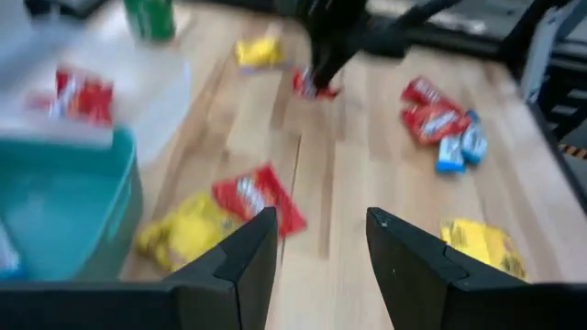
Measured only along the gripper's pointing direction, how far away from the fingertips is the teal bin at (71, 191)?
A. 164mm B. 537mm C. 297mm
A.

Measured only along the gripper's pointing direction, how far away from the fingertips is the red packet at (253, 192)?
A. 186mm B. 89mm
A.

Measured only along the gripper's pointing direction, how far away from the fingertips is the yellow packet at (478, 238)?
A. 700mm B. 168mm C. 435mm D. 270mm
B.

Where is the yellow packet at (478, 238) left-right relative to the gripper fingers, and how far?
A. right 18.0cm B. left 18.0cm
A.

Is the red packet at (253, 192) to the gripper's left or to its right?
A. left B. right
A.

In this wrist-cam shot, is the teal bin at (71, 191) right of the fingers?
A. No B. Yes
A.

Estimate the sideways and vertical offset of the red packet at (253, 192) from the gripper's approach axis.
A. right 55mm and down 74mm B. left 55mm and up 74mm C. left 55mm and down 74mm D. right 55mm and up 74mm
C.

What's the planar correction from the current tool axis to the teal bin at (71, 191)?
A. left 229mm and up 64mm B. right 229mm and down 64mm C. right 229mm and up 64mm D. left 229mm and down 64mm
D.

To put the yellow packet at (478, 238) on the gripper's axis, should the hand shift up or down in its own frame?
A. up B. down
B.

